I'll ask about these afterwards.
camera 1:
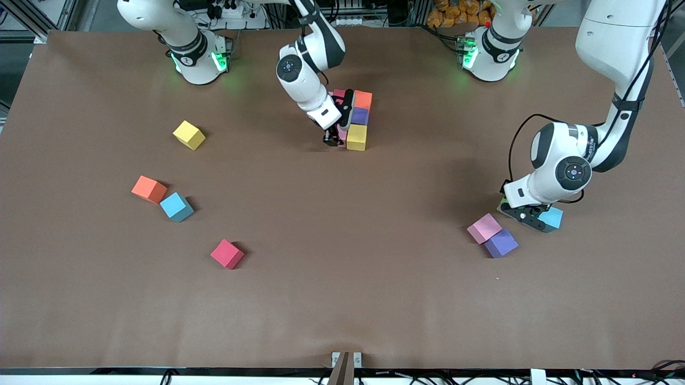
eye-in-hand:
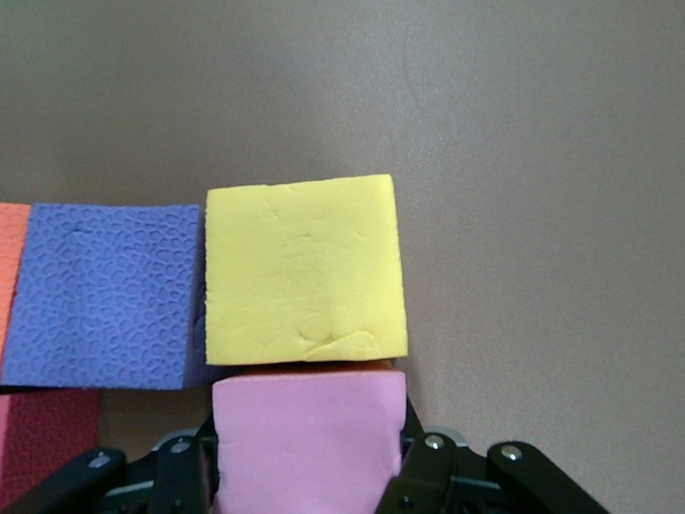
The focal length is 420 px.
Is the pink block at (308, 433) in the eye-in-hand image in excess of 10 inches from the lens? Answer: no
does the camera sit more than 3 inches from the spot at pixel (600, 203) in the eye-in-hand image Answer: yes
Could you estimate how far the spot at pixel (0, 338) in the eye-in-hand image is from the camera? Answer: about 5.2 inches
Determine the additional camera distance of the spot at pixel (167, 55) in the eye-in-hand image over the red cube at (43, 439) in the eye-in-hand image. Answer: about 3.2 inches
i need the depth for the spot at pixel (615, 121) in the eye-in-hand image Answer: about 8.0 inches
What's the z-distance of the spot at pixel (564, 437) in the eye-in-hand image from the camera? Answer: about 6.8 inches
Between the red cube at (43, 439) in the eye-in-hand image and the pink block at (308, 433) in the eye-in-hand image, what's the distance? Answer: about 3.8 inches
